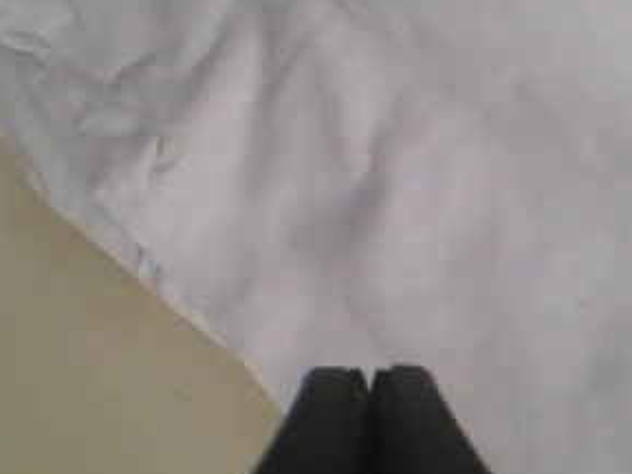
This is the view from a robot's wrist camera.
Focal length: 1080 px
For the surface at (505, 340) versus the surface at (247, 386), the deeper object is the surface at (247, 386).
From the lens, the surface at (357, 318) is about 10 inches away.
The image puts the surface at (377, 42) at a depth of 10 inches.
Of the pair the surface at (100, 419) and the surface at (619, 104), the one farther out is the surface at (100, 419).
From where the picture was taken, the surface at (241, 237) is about 11 inches away.
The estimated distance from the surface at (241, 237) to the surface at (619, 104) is 4 inches.
